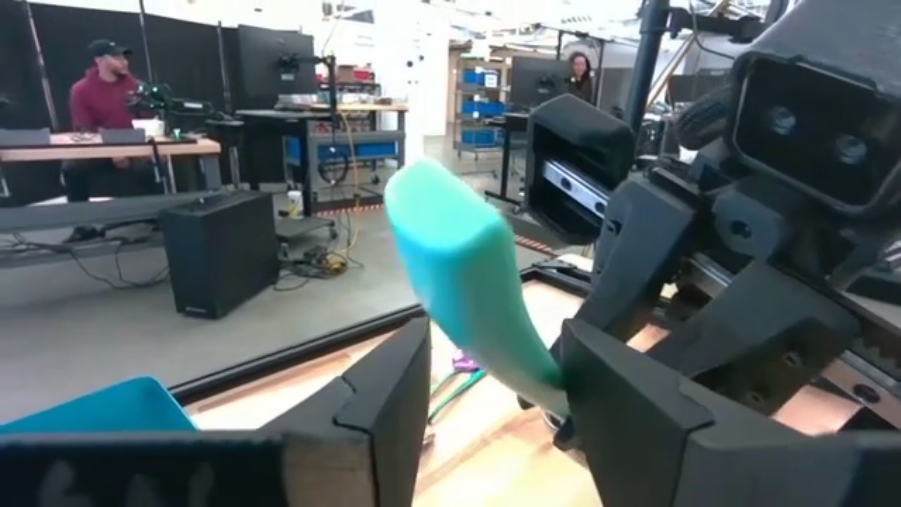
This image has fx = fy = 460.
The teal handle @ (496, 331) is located 31 mm from the end effector's fingertips.
